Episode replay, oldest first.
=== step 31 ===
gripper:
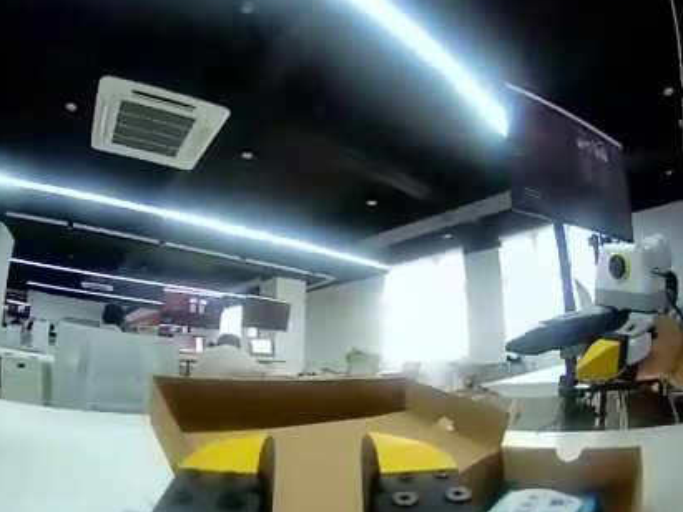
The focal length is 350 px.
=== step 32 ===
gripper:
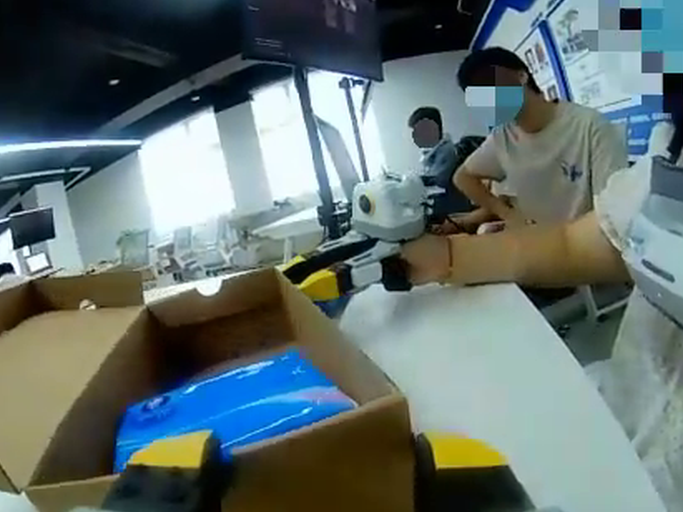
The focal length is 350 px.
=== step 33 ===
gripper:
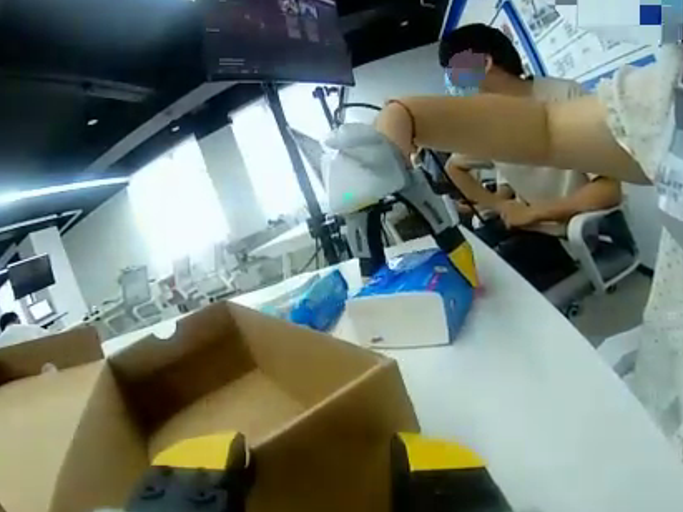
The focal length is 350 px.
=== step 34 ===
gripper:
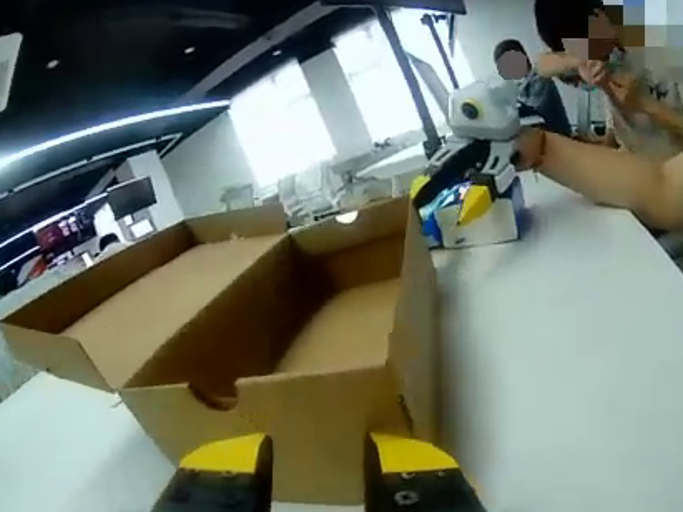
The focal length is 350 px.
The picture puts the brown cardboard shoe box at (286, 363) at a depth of 0.3 metres.
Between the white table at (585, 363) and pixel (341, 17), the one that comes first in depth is the white table at (585, 363).
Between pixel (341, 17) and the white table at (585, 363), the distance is 4.8 metres.
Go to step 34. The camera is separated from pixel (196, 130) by 5.3 metres.
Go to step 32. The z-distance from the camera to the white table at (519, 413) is 0.2 metres.
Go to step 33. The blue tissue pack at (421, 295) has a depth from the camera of 0.3 metres.
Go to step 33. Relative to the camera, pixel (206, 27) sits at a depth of 0.7 metres.
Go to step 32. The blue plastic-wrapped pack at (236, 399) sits 0.2 metres from the camera.
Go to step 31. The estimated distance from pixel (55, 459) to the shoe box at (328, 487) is 0.4 metres.
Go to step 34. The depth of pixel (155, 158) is 5.4 metres.
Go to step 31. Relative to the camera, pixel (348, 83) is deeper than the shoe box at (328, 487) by 2.1 metres.
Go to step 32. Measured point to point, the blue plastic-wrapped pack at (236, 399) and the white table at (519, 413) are 0.2 metres apart.
